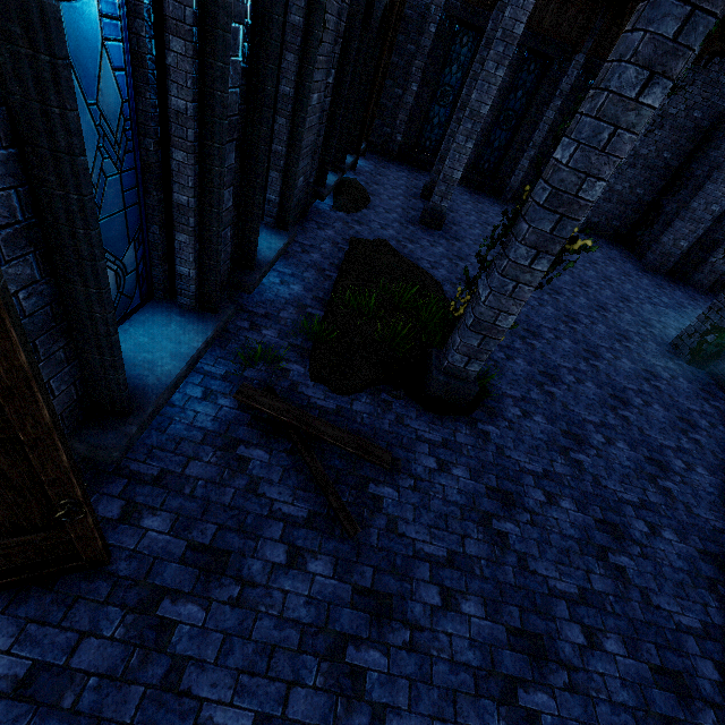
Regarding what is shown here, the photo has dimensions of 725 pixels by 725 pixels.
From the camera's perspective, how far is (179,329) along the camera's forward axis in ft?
13.5

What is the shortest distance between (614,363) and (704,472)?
110 inches

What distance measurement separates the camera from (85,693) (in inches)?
92.5

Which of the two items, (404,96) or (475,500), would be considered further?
(404,96)

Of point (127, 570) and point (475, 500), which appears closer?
point (127, 570)

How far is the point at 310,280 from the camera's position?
7.00 m

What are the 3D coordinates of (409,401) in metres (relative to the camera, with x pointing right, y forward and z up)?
(0.68, 5.28, -0.57)

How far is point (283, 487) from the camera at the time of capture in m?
3.77

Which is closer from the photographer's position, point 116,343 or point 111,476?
point 116,343

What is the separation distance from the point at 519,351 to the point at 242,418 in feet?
18.2

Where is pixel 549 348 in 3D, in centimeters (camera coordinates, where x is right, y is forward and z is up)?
(403, 780, 30)

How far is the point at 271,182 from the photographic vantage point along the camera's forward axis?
619cm

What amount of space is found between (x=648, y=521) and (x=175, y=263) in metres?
6.83

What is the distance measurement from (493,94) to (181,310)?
9722 mm

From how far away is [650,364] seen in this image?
870 centimetres

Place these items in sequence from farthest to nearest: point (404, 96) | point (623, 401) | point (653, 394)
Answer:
1. point (404, 96)
2. point (653, 394)
3. point (623, 401)

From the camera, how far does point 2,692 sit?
226 centimetres

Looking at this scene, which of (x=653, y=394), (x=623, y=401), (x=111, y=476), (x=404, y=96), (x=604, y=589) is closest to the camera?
(x=111, y=476)

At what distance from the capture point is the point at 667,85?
3000mm

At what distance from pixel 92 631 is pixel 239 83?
4926mm

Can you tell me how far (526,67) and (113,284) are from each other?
1882cm

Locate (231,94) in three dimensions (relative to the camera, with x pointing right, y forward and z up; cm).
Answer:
(-130, 361, 266)

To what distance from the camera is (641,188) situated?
16875mm
